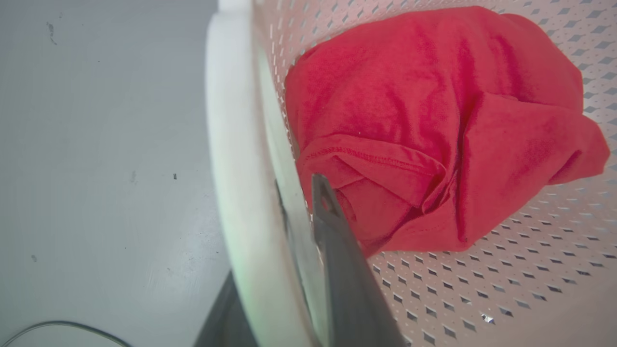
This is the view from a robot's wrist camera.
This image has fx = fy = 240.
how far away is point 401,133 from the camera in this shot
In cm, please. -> 23.0 cm
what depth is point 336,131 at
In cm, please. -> 22.9 cm
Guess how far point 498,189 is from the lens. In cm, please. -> 22.4 cm
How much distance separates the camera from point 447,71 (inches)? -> 8.7 in
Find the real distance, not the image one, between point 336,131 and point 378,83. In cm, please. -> 6.2 cm
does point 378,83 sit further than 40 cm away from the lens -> Nope
